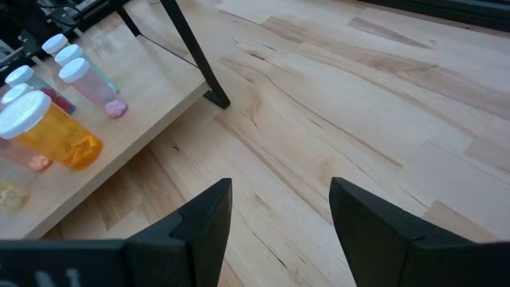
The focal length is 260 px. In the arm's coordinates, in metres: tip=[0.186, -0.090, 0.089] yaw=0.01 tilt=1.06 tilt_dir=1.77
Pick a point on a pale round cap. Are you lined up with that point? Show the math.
Pale round cap: at (21, 74)
Spot straight below the gripper: (317, 254)
Error right in the image ≈ -0.263 m
Error up in the image ≈ 0.171 m
Image right, in the arm's axes = (cos(yaw), sin(yaw)) = (cos(0.01), sin(0.01)) = (1.000, 0.010)
Image up, in the arm's axes = (-sin(yaw), cos(yaw)) = (-0.010, 1.000)
Move = error right × image right + error up × image up = -0.263 × (1.000, 0.010) + 0.171 × (-0.010, 1.000) = (-0.265, 0.168) m
Goal = tip + move = (0.186, -0.090) + (-0.265, 0.168) = (-0.079, 0.078) m
Distance to move = √((-0.265)² + 0.168²) = 0.314 m
Lined up (within 0.02 m)? 0.314 ≥ 0.02, so no
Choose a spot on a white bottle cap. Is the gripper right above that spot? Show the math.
White bottle cap: at (72, 52)
Spot straight below the gripper: (317, 254)
Error right in the image ≈ -0.200 m
Error up in the image ≈ 0.180 m
Image right, in the arm's axes = (cos(yaw), sin(yaw)) = (cos(0.01), sin(0.01)) = (1.000, 0.010)
Image up, in the arm's axes = (-sin(yaw), cos(yaw)) = (-0.010, 1.000)
Move = error right × image right + error up × image up = -0.200 × (1.000, 0.010) + 0.180 × (-0.010, 1.000) = (-0.202, 0.178) m
Goal = tip + move = (0.186, -0.090) + (-0.202, 0.178) = (-0.016, 0.088) m
Distance to move = √((-0.202)² + 0.178²) = 0.269 m
Lined up (within 0.02 m)? 0.269 ≥ 0.02, so no
